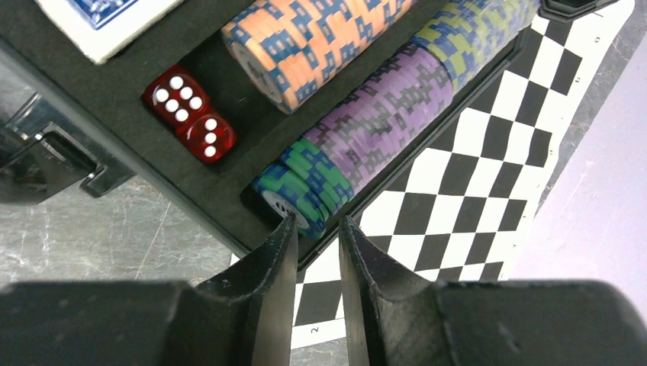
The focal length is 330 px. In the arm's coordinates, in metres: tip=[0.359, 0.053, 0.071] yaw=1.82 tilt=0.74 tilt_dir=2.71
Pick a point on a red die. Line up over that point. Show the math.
Red die: pixel (207, 137)
Where the gripper would land: (318, 221)
Gap right in the image ~ -0.042 m
Gap up in the image ~ 0.039 m
Image right, in the arm's axes = (cos(yaw), sin(yaw)) = (cos(1.82), sin(1.82)) = (-0.247, 0.969)
Image up, in the arm's axes = (-sin(yaw), cos(yaw)) = (-0.969, -0.247)
Move = gap right * image right + gap up * image up = -0.042 * (-0.247, 0.969) + 0.039 * (-0.969, -0.247) = (-0.027, -0.050) m
New position = tip + move = (0.359, 0.053) + (-0.027, -0.050) = (0.332, 0.003) m
Distance to move = sqrt((-0.027)**2 + (-0.050)**2) = 0.057 m
Lined up already (within 0.02 m)? 0.057 >= 0.02, so no
